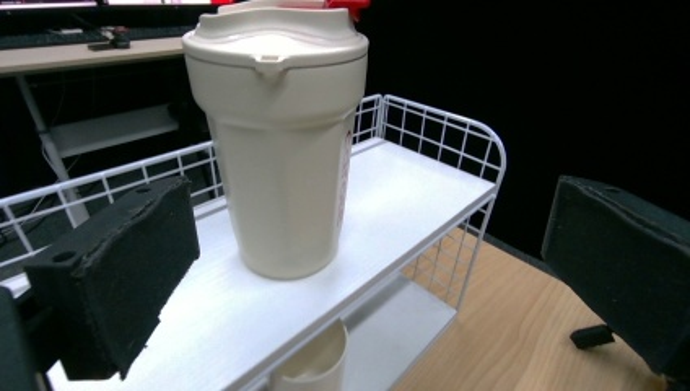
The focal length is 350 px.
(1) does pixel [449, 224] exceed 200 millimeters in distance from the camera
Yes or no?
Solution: Yes.
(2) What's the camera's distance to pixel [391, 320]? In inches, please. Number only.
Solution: 16.8
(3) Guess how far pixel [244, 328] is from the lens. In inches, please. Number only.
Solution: 7.5
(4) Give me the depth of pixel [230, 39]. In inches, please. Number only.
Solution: 5.8
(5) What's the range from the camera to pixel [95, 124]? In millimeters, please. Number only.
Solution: 1568
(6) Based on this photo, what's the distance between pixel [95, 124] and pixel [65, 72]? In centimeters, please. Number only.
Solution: 23.4
